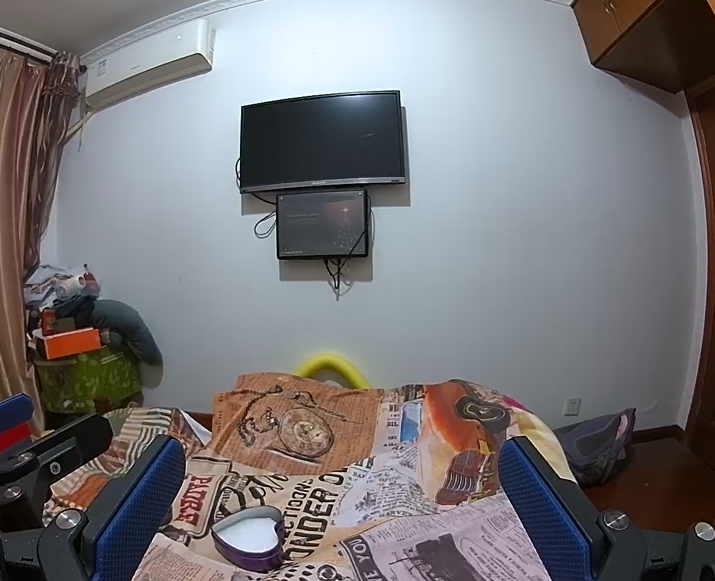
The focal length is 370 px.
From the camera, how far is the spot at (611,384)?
Its depth is about 1.6 m.

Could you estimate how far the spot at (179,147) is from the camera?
It's 1.7 m away.

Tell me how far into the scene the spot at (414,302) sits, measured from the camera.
It's roughly 1.6 m from the lens.

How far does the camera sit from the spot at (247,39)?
About 1.6 m from the camera.

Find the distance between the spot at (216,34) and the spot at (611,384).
My estimate is 2.8 m.

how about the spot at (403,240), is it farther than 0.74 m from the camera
yes

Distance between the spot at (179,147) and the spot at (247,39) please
My estimate is 0.7 m.

